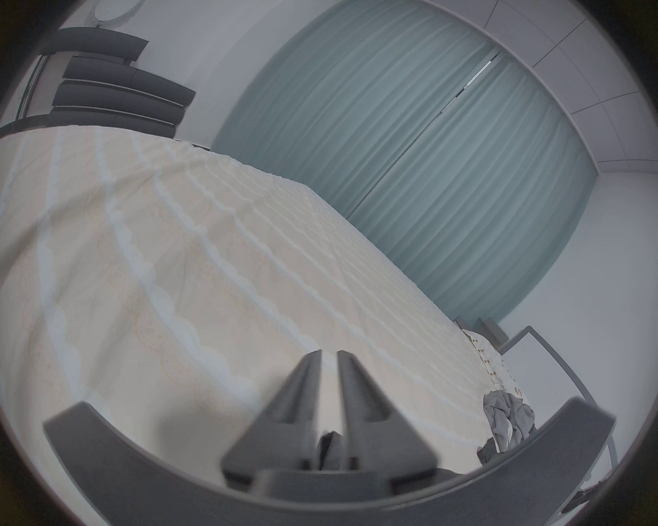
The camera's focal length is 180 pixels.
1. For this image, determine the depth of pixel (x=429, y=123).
Maybe 40.1 in.
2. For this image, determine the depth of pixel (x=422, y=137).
Maybe 42.2 in.
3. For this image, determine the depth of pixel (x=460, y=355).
Maybe 20.8 in.
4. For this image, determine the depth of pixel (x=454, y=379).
Maybe 13.1 in.
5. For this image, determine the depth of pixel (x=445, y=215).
Maybe 46.8 in.
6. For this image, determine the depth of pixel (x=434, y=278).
Maybe 52.1 in.
